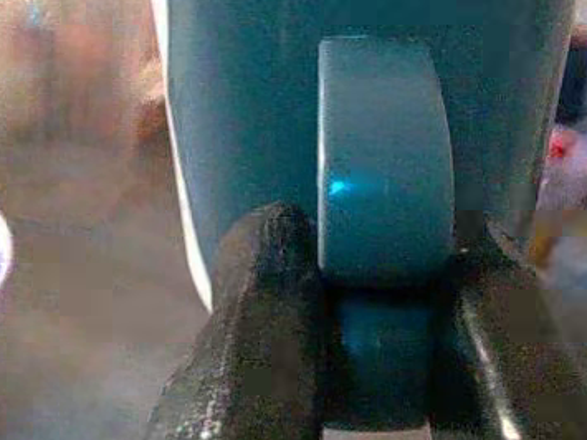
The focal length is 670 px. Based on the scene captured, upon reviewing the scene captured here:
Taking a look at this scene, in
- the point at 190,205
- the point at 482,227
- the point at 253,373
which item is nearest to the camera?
the point at 253,373

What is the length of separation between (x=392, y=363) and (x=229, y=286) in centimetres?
2.1

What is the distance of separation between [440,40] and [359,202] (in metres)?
0.034

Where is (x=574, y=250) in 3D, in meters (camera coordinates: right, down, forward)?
(0.172, 0.019, 0.401)

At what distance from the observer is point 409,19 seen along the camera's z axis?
9.0 centimetres

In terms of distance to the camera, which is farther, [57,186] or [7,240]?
[57,186]

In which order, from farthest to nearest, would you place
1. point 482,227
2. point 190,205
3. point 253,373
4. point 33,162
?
1. point 33,162
2. point 190,205
3. point 482,227
4. point 253,373

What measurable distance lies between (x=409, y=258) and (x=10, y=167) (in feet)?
1.063

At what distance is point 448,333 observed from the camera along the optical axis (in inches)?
2.86

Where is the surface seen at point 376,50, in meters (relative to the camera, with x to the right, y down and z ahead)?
(0.011, -0.023, 0.089)

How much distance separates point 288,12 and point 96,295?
0.260 m

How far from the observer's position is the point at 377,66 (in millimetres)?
86

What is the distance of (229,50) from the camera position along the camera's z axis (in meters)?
0.102

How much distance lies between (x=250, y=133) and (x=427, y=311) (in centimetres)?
4.4

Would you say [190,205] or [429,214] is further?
[190,205]

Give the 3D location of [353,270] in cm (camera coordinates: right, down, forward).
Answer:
(0.7, 0.6, 7.5)

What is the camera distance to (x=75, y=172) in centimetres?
35.7

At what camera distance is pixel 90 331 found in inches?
11.95

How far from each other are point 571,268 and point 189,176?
0.315 metres

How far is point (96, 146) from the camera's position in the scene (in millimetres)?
353

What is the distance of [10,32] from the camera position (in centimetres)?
32.2

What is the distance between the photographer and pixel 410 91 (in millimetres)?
81

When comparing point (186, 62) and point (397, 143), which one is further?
point (186, 62)
